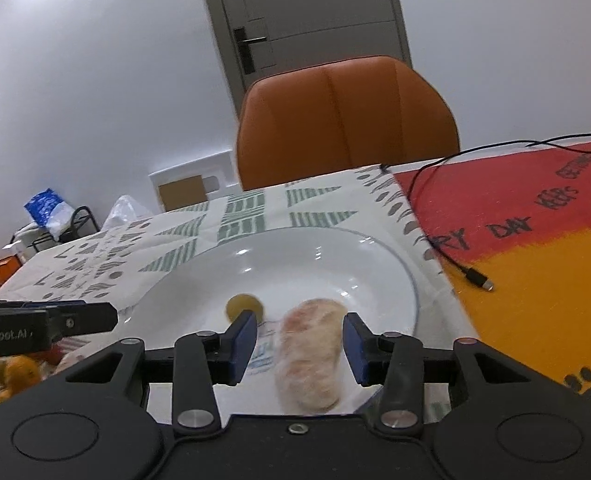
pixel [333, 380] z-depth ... 189mm
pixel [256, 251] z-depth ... 302mm
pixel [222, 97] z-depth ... 1572mm
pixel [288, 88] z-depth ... 710mm
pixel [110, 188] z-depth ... 1762mm
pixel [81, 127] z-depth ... 1591mm
